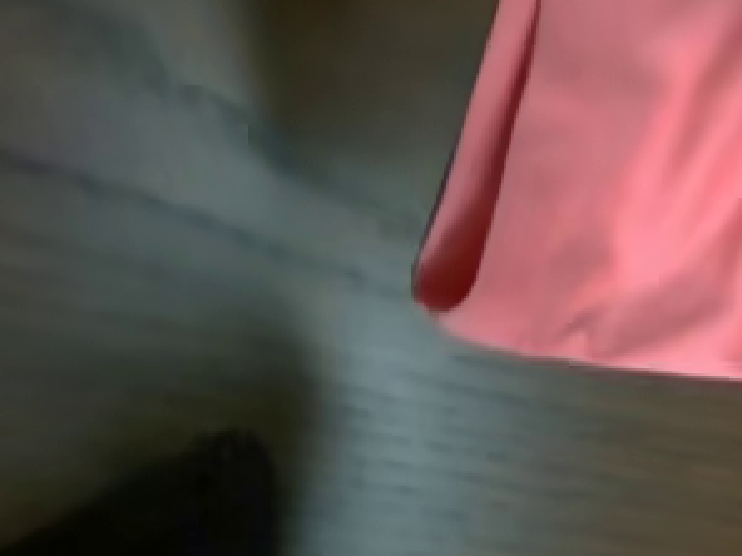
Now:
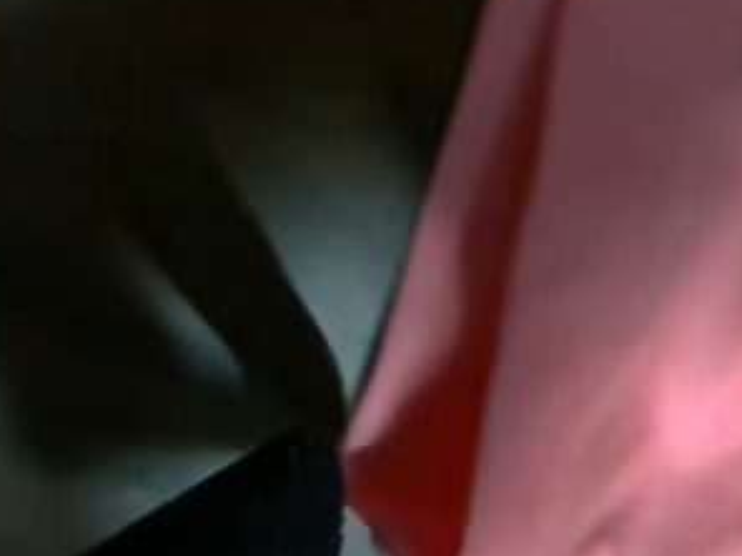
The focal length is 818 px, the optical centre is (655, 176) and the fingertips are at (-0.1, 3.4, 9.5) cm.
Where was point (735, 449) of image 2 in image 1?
[669, 276]
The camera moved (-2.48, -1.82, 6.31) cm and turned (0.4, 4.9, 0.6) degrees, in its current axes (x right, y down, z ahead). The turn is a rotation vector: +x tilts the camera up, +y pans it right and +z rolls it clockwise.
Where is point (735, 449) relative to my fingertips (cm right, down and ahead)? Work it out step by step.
Match in image 1: (669, 276)
Lens distortion: small
With the camera's turn undone = (669, 276) rotated by (-0.4, -4.9, -0.6) degrees = (600, 282)
Disparity in y = 282 - 449 = -167 px
Pixels from centre = 282 - 176 = 106 px
Depth = (focal length * move down - pixels from centre * move ahead) / disparity = (818 * (-1.82) - 106 * 6.31) / (-167) = (-1488.76 - 668.86) / (-167) = -2157.62 / (-167) = 12.9 cm
Right of the camera = (x - centre x) * depth / focal length = (735 - 655) * 12.9 / 818 = 1.3 cm
Down from the camera = (y - centre y) * depth / focal length = (449 - 176) * 12.9 / 818 = 4.3 cm
From the fingertips = (right, down, depth) - fingertips = (1.3, 4.3, 12.9) - (-0.1, 3.4, 9.5) = (1.4, 0.9, 3.4) cm
Is that point where the fingertips would close? no
